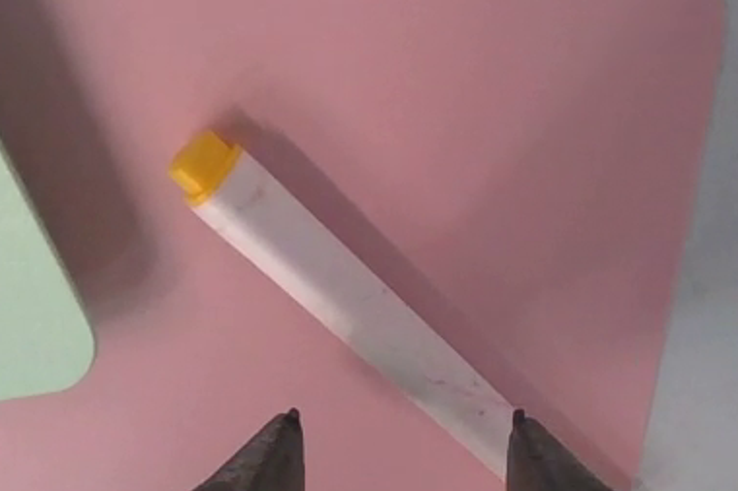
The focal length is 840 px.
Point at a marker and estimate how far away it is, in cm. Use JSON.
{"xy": [243, 202], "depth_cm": 13.4}
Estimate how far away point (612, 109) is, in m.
0.139
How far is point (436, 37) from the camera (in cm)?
13.1
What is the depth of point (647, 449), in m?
0.183
